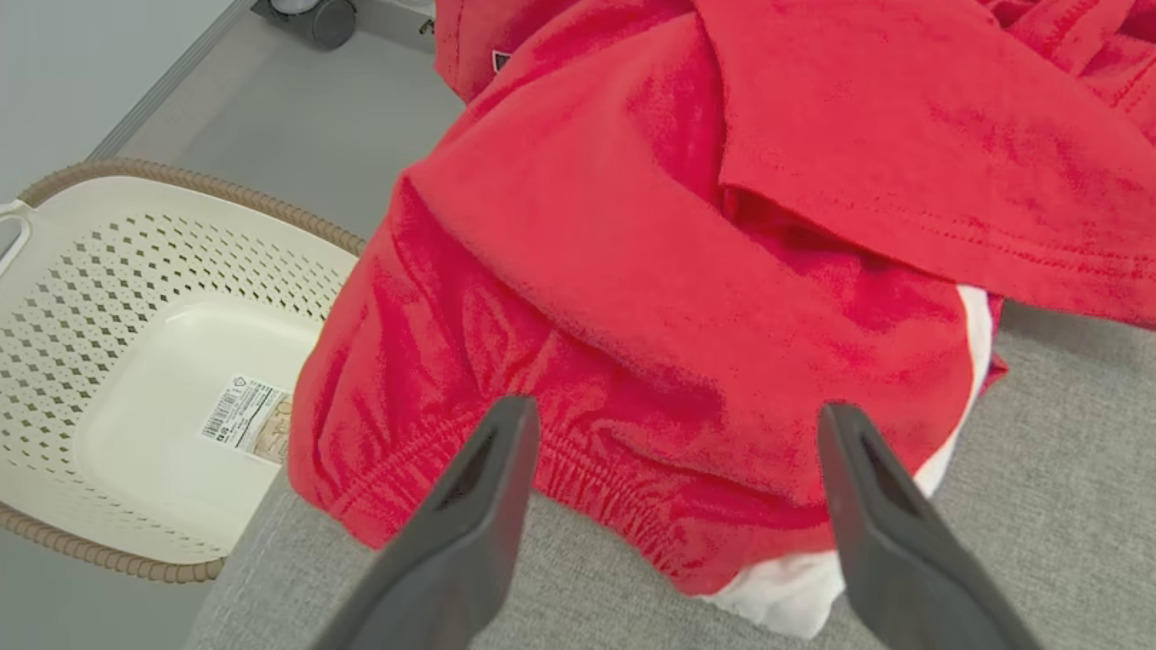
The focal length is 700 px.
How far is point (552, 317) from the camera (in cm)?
14.7
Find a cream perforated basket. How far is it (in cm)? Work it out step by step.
Location: (42, 338)
Endpoints: (34, 540), (169, 169)
Span in pixels = sqrt((169 - 34)^2 + (540 - 169)^2) = 395 px
Actual span: about 24.8 cm
Depth = focal length * actual span / span in pixels = 700 * 24.8 / 395 = 43.9 cm
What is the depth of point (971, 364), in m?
0.160
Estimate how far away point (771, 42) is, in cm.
18.1
